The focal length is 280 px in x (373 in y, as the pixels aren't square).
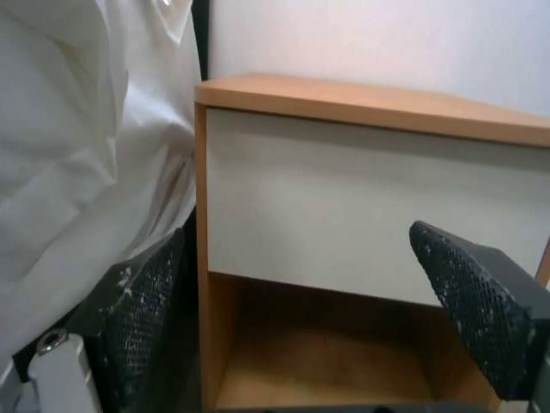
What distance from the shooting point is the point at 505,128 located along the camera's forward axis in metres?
0.252

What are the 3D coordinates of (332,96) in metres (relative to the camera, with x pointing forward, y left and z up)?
(0.302, -0.064, 0.095)

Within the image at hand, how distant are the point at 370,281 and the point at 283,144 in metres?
0.157

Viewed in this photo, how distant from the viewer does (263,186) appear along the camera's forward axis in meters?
0.303

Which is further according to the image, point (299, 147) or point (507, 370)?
point (299, 147)

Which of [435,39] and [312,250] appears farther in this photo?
[435,39]

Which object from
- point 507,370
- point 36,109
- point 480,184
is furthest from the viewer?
point 480,184

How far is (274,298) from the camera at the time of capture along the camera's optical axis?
0.652 metres

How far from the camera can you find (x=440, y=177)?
282 mm

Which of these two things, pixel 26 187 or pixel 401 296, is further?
pixel 401 296

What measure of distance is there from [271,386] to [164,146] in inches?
13.79

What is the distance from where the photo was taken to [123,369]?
0.077m

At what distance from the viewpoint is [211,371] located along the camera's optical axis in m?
0.400

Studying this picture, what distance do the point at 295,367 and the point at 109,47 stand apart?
0.495 m

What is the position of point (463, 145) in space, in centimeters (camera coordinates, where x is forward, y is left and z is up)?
(27.0, -18.6, 4.9)

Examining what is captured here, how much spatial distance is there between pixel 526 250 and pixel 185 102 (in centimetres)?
44.7

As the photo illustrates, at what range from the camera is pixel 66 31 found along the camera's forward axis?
11.6 cm

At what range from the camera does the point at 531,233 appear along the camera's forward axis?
0.289 metres

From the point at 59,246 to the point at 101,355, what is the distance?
16.5cm

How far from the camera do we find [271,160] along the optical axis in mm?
294

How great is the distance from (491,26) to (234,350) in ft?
2.224

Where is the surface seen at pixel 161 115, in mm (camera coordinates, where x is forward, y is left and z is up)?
(332, 137, 87)

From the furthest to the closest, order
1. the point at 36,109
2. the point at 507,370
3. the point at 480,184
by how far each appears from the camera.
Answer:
the point at 480,184, the point at 36,109, the point at 507,370
